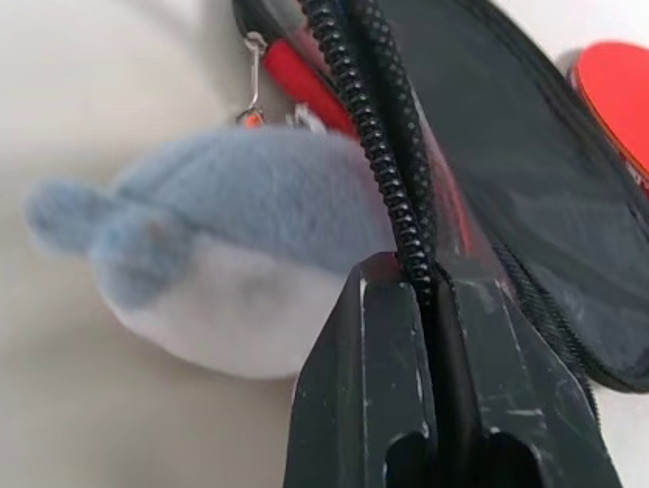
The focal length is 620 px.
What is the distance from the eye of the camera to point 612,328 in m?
0.241

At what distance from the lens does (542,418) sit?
6.1cm

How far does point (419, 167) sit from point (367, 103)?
11 mm

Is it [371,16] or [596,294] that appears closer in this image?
[371,16]

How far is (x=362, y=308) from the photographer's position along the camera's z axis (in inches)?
2.91

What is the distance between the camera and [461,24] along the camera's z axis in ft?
1.124

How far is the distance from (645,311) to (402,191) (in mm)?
209

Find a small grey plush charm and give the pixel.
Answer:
(229, 247)

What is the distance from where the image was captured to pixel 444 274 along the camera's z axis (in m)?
0.080

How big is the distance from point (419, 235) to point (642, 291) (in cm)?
21.1

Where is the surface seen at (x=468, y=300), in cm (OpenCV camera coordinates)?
(1.7, 0.7, 7.4)

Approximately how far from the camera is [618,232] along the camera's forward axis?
0.898 feet

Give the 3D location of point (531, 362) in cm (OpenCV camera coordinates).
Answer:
(2.3, 1.3, 6.7)

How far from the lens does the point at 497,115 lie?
11.87 inches

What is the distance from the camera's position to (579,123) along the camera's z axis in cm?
31.8

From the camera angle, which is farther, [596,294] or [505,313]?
[596,294]
